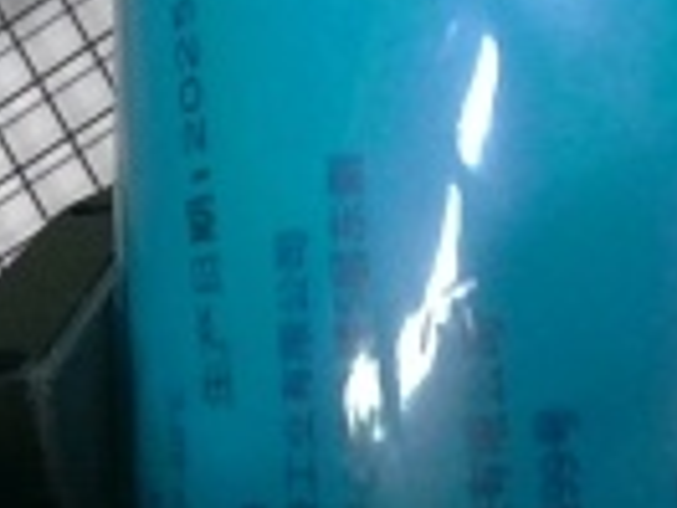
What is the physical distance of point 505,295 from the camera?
0.208 feet

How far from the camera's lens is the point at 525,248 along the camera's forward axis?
0.207 feet

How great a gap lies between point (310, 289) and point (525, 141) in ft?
0.051

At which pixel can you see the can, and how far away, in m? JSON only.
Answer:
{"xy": [546, 289], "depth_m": 0.063}

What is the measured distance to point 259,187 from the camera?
6.8 centimetres

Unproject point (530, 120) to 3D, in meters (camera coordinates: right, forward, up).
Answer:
(0.011, 0.063, 0.008)

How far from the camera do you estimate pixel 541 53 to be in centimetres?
6.3

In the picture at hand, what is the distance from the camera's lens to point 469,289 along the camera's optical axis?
64 mm

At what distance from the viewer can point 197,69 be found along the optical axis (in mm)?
70

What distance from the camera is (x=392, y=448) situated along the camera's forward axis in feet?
0.213

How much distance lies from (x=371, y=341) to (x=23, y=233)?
0.564 feet

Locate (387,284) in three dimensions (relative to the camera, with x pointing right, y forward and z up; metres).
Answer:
(0.003, 0.065, -0.002)

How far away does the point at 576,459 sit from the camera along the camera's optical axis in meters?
0.063
